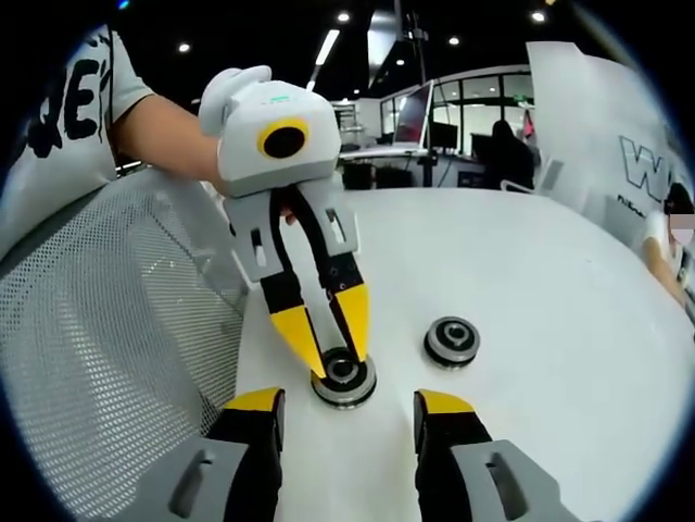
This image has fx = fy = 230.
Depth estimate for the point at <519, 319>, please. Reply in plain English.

That's 18.2 centimetres.

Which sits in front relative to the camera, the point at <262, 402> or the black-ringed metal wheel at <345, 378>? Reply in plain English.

Going with the point at <262, 402>.

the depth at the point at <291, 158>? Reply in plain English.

Roughly 11.6 centimetres.

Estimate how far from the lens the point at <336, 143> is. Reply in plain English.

Estimated at 12.2 centimetres.

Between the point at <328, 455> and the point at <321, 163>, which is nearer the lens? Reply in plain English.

the point at <328, 455>

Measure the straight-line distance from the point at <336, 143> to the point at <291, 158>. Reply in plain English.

2.9 centimetres

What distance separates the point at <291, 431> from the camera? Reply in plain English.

11.8 centimetres, roughly.

